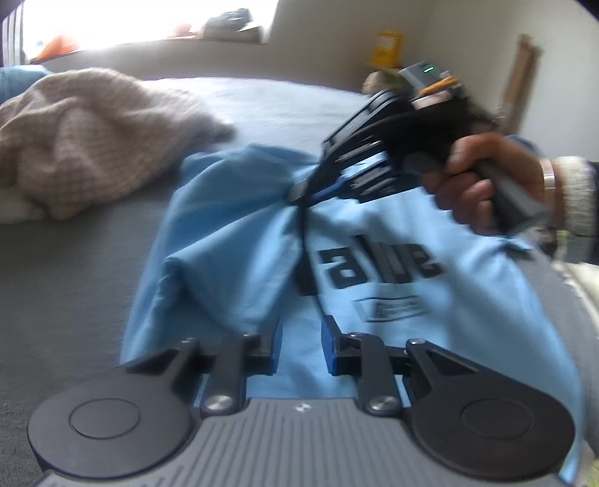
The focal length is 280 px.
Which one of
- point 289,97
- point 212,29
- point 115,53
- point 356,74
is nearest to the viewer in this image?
point 289,97

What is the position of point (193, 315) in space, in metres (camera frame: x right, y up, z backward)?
(-0.072, -0.040, -0.173)

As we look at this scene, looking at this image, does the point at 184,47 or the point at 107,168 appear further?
the point at 184,47

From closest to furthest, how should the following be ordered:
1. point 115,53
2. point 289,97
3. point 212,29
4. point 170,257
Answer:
1. point 170,257
2. point 289,97
3. point 115,53
4. point 212,29

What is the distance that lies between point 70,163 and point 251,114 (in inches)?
15.68

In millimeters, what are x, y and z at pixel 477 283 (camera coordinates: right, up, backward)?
(201, -32, -272)

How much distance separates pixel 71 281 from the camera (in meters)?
0.162

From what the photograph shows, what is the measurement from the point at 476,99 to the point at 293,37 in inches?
47.27

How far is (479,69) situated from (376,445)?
2048 millimetres

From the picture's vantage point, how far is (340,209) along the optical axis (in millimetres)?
309

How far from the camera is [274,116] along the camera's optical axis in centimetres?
52.8

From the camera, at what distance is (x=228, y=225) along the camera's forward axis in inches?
8.93

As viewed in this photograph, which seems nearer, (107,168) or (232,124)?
(107,168)

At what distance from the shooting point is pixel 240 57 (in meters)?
1.260

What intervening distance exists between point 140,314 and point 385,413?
16.3 centimetres

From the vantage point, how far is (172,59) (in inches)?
43.23

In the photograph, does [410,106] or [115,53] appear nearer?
[410,106]

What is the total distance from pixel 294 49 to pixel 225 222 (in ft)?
5.333

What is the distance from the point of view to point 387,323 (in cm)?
20.5

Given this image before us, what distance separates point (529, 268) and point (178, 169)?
53.7 cm

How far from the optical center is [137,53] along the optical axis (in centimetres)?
97.5

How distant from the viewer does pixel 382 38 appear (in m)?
1.349

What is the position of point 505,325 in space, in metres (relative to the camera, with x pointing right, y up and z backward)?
(0.219, -0.075, -0.233)
